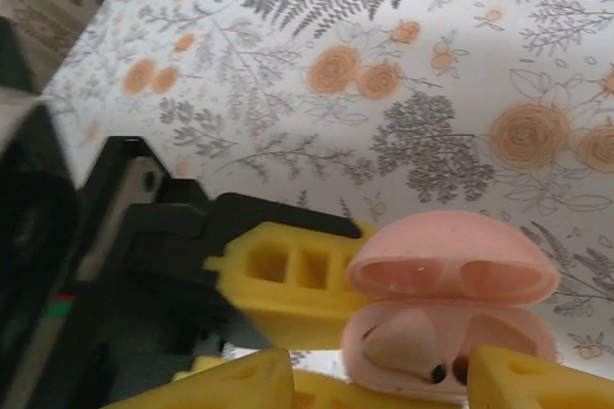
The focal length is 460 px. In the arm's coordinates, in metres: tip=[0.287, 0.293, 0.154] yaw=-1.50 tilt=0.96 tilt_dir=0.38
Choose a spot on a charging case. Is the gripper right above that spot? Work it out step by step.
Charging case: at (448, 265)
Spot straight below the gripper: (395, 372)
Error right in the picture ≈ 0.016 m
Error up in the picture ≈ 0.021 m
Picture right, in the arm's axes = (cos(yaw), sin(yaw)) = (cos(-1.50), sin(-1.50)) = (0.071, -0.997)
Picture up, in the arm's axes = (-sin(yaw), cos(yaw)) = (0.997, 0.071)
Move = error right × picture right + error up × picture up = 0.016 × (0.071, -0.997) + 0.021 × (0.997, 0.071) = (0.022, -0.014) m
Goal = tip + move = (0.287, 0.293) + (0.022, -0.014) = (0.309, 0.279) m
Length of the move = √(0.022² + (-0.014)²) = 0.026 m
Lined up (within 0.02 m)? 0.026 ≥ 0.02, so no
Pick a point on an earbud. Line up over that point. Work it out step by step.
Earbud: at (399, 342)
Spot straight below the gripper: (395, 372)
Error right in the picture ≈ 0.002 m
Error up in the picture ≈ 0.006 m
Picture right, in the arm's axes = (cos(yaw), sin(yaw)) = (cos(-1.50), sin(-1.50)) = (0.071, -0.997)
Picture up, in the arm's axes = (-sin(yaw), cos(yaw)) = (0.997, 0.071)
Move = error right × picture right + error up × picture up = 0.002 × (0.071, -0.997) + 0.006 × (0.997, 0.071) = (0.006, -0.002) m
Goal = tip + move = (0.287, 0.293) + (0.006, -0.002) = (0.293, 0.291) m
Length of the move = √(0.006² + (-0.002)²) = 0.006 m
Lined up to begin with (within 0.02 m)? 0.006 < 0.02, so yes
